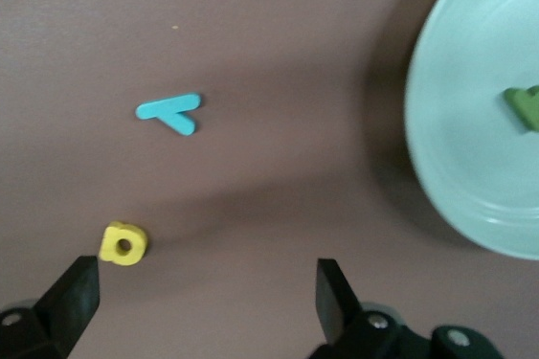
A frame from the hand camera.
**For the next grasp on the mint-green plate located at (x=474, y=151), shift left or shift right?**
right

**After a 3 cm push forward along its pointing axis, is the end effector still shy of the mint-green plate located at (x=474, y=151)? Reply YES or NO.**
YES

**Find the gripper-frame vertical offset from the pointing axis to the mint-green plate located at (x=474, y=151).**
up by 4.1 cm

